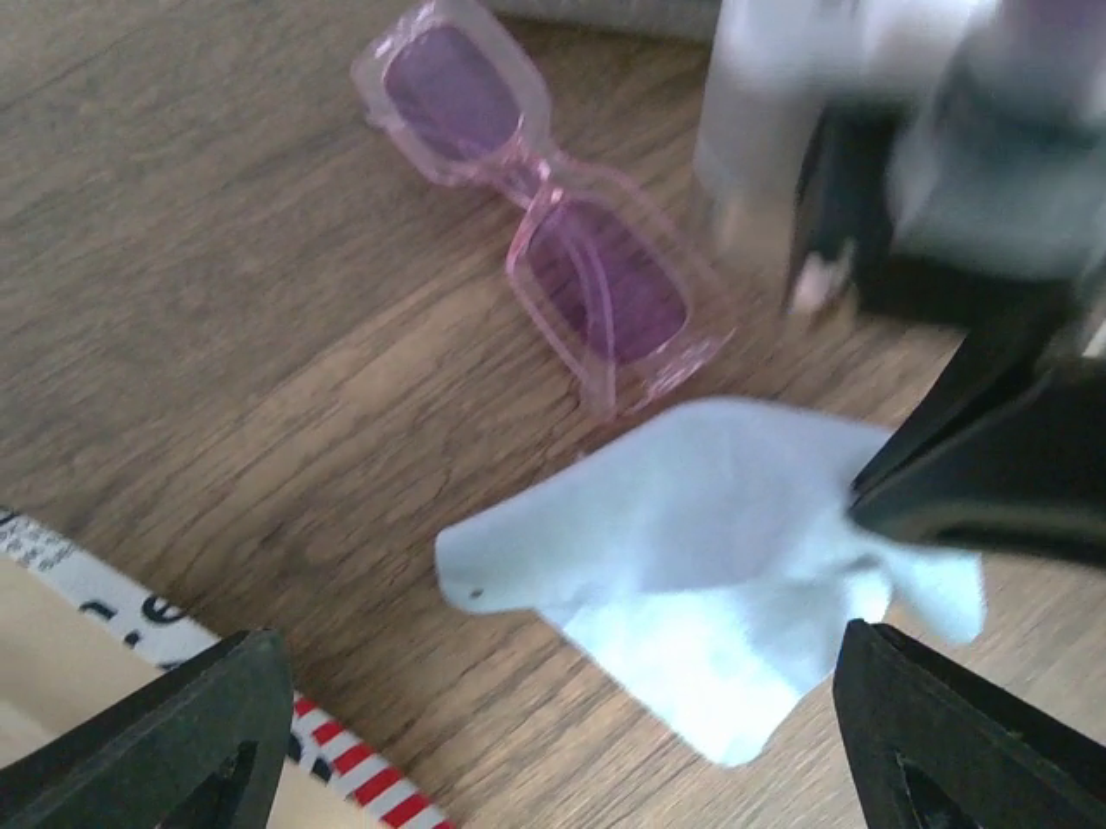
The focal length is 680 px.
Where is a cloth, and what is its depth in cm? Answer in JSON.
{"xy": [697, 556], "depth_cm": 18.8}
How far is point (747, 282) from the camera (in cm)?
21.9
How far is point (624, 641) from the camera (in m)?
0.191
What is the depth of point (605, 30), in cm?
24.0
